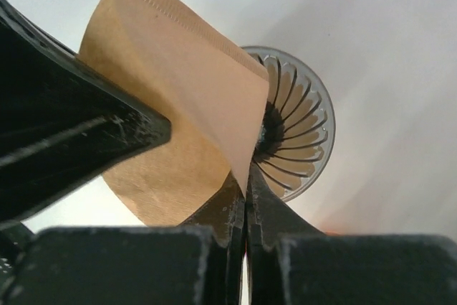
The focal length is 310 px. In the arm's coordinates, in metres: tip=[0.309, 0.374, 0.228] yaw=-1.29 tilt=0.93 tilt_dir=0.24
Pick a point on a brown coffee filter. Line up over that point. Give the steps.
Brown coffee filter: pixel (152, 47)
Spot straight below the gripper: (237, 153)
Offset right in the picture ≈ -0.038 m
Offset up in the picture ≈ 0.049 m
Picture right, in the arm's axes = (cos(yaw), sin(yaw)) = (cos(-1.29), sin(-1.29)) = (0.277, -0.961)
Picture up, in the arm's axes = (-sin(yaw), cos(yaw)) = (0.961, 0.277)
Move = offset right * picture right + offset up * picture up = -0.038 * (0.277, -0.961) + 0.049 * (0.961, 0.277) = (0.037, 0.050) m
Goal = tip + move = (0.309, 0.374) + (0.037, 0.050) = (0.346, 0.424) m
Length of the move = sqrt(0.037^2 + 0.050^2) = 0.062 m
Already lined up (within 0.02 m)? 0.062 >= 0.02, so no
